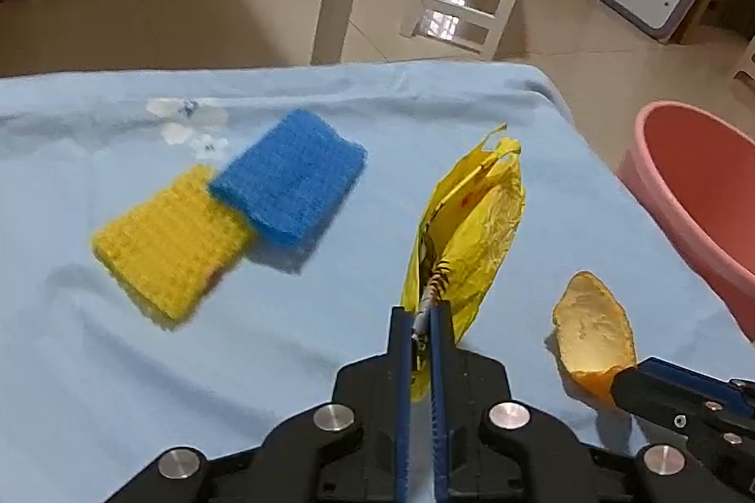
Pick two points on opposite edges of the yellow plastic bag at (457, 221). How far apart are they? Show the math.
Physical size ≈ 2.9 cm
Edge pixels: (427, 206), (509, 247)
Size in pixels = √((509 - 427)² + (247 - 206)²) = 92 px
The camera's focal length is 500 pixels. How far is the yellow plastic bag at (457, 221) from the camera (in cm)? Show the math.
Distance = focal length · physical size / size in pixels = 500 · 2.9 / 92 = 15.8 cm
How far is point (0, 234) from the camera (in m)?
0.185
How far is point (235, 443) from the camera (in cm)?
16.4
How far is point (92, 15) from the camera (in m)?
1.156
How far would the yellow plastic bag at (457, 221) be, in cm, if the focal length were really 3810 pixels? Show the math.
Distance = focal length · physical size / size in pixels = 3810 · 2.9 / 92 = 120.1 cm
